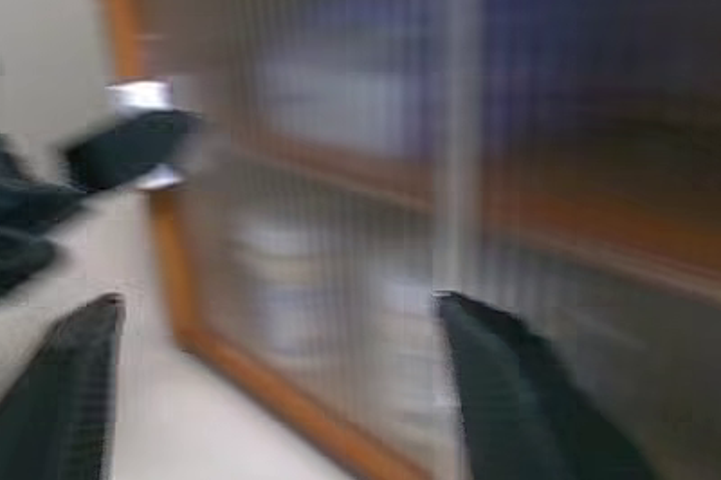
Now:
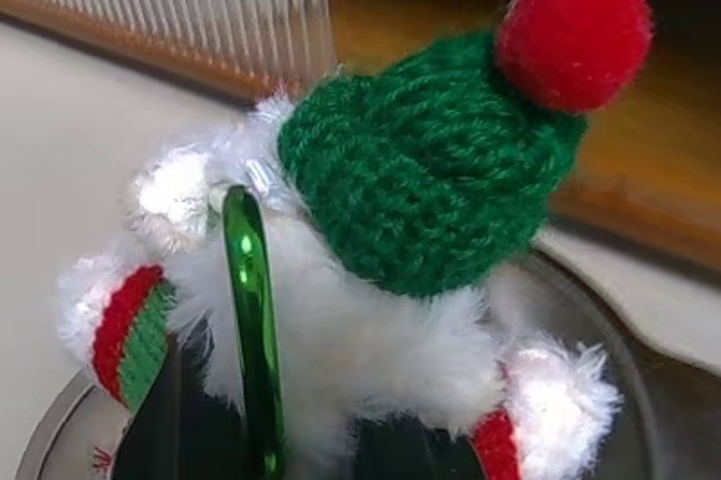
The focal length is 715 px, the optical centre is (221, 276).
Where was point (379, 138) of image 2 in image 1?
moved
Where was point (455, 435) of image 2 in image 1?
out of view
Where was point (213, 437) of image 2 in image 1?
on the gripper
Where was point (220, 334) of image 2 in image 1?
out of view
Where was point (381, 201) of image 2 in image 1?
moved
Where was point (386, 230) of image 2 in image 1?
moved
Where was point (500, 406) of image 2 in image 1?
out of view
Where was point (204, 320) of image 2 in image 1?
out of view
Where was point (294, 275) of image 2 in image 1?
out of view
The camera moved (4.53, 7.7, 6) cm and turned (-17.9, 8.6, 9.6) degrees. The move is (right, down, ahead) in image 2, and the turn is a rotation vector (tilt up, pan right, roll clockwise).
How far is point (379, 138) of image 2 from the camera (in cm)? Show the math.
Same point in image 1: it moved, so can't triangulate
Depth ≈ 7.5 cm
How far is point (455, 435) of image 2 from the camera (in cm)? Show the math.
Same point in image 1: out of view, so can't triangulate
Depth ≈ 8.1 cm
